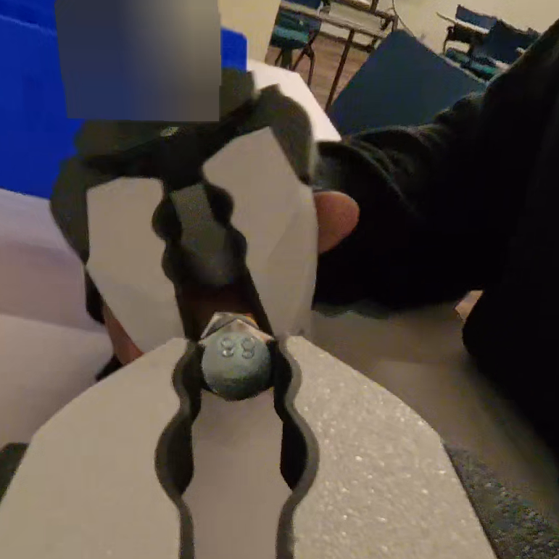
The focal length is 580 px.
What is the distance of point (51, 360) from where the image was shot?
259 millimetres

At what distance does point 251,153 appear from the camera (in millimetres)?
201

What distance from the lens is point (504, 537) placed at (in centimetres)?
7.6

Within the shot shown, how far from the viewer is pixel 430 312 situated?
438 mm

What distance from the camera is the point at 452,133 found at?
0.427 meters

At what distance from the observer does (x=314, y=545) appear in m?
0.073
